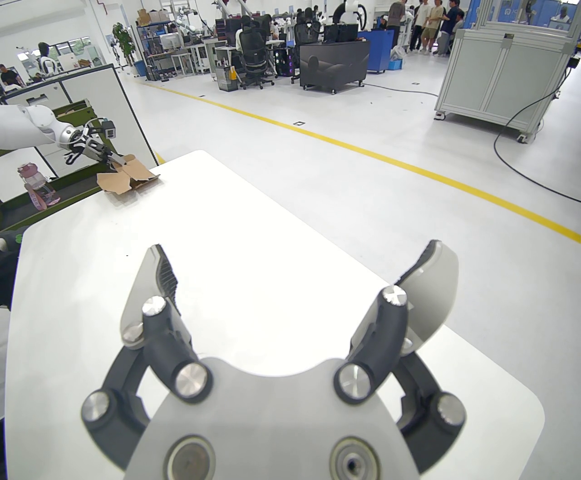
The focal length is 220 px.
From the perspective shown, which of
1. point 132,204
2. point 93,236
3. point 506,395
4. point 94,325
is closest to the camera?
point 506,395

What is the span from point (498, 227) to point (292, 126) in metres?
1.987

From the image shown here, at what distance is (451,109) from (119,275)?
3208mm

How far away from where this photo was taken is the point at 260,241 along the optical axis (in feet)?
1.480

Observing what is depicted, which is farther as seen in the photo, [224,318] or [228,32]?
[228,32]

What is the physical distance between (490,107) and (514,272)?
2004mm

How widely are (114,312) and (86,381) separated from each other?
10.9 cm

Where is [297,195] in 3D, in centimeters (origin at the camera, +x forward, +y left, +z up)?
(155.2, -5.7, 23.3)

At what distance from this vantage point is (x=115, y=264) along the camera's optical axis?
439 mm

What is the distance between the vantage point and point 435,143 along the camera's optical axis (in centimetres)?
203.1

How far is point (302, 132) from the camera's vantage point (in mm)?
2276

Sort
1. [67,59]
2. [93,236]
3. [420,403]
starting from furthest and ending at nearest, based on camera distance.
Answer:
[67,59] > [93,236] > [420,403]

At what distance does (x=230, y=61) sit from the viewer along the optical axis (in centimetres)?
244.2

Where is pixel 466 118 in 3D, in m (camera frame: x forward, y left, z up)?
(2.471, -2.145, 1.317)

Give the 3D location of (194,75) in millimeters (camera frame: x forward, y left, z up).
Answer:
(3181, 1442, 2333)

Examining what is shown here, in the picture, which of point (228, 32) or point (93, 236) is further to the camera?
point (228, 32)

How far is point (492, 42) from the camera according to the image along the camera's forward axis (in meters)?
1.787

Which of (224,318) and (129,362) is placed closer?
(129,362)

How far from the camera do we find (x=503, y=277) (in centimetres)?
100.4

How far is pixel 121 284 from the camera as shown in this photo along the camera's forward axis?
404 mm

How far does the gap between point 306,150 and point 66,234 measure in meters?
1.823

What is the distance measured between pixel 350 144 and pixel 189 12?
316.2 cm

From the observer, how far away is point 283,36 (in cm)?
281.8
